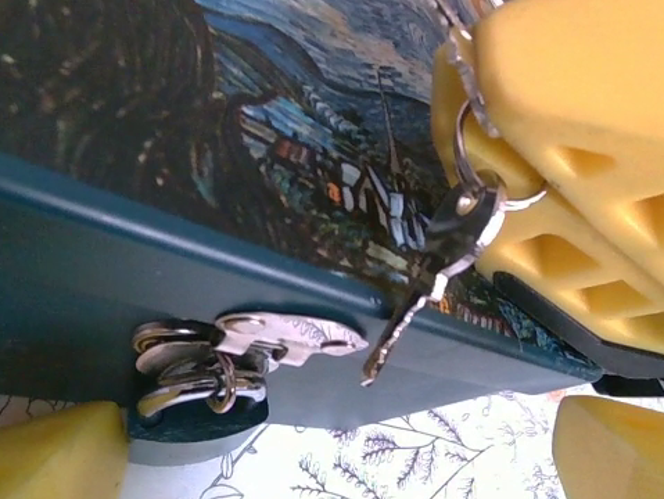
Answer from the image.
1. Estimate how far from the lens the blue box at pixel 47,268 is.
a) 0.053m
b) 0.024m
a
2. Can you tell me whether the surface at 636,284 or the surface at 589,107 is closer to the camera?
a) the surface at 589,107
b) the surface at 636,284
a
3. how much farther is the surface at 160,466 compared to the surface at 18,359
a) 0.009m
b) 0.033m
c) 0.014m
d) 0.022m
b
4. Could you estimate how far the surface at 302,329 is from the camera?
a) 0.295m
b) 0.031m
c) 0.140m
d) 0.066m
d
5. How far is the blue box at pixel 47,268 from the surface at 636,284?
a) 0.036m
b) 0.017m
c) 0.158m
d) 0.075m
d
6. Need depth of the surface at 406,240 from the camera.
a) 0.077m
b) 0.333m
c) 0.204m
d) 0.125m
a
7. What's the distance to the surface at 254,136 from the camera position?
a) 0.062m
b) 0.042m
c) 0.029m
a
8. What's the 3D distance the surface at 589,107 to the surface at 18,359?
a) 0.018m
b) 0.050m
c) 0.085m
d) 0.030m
c
